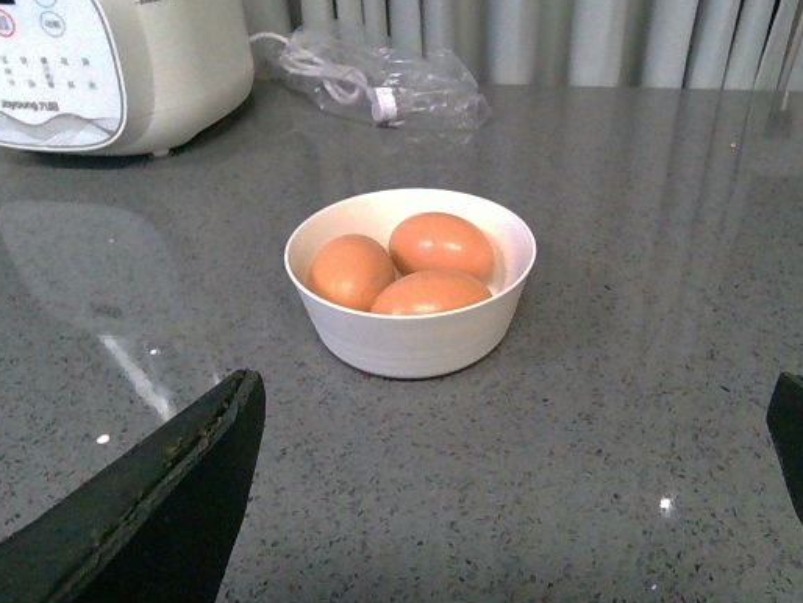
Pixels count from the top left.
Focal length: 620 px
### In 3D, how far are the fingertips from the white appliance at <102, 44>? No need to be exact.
44 cm

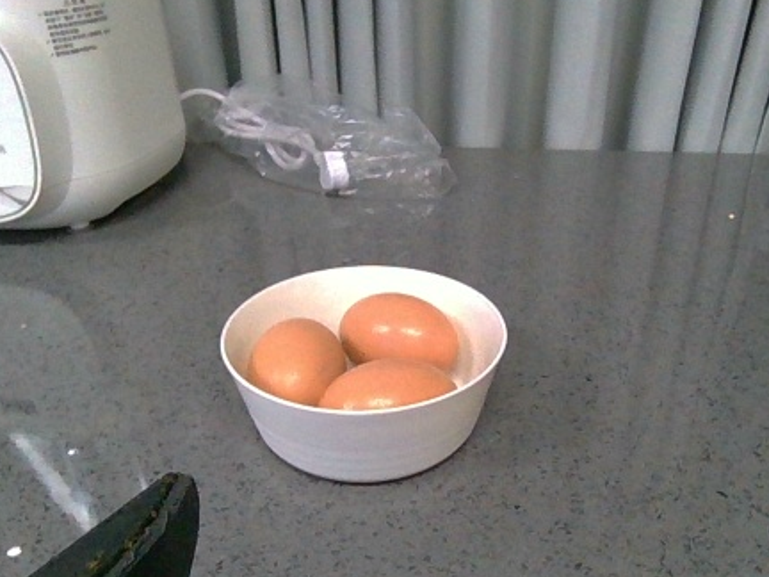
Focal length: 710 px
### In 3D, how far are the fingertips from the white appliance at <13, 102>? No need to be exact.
44 cm

